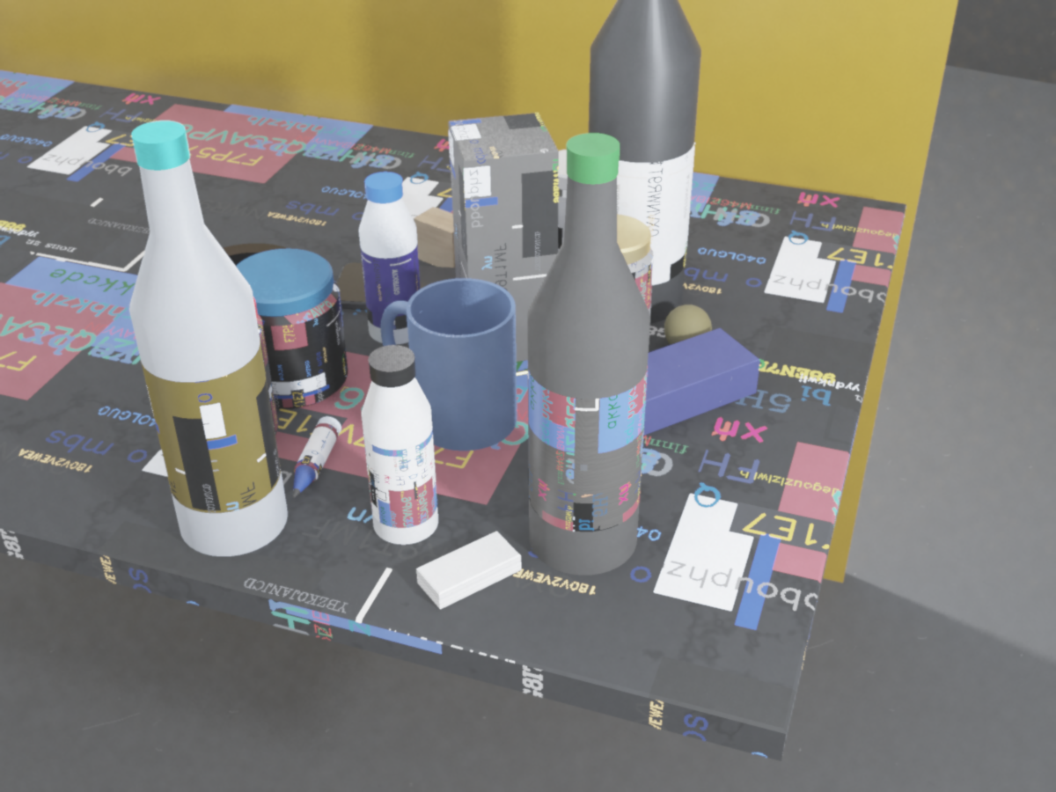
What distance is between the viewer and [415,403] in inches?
33.00

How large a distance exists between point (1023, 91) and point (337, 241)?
2.254 meters

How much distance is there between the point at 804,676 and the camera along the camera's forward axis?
1.572m

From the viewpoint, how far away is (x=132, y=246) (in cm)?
123.1

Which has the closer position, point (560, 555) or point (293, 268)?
point (560, 555)

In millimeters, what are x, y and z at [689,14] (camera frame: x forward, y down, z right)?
(1324, -395, 167)

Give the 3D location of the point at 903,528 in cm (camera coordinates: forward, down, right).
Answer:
(178.3, 18.5, 52.4)

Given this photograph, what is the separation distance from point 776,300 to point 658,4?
301 millimetres

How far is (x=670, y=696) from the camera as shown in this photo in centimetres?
78.6

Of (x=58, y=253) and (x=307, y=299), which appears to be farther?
(x=58, y=253)

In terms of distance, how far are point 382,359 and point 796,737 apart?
892 millimetres

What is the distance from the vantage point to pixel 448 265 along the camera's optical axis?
1186mm

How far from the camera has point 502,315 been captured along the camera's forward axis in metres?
0.978

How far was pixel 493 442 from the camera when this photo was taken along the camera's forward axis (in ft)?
3.222

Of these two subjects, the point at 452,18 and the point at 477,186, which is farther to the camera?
the point at 452,18

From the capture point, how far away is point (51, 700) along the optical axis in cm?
154.9

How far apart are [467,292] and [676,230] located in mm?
202
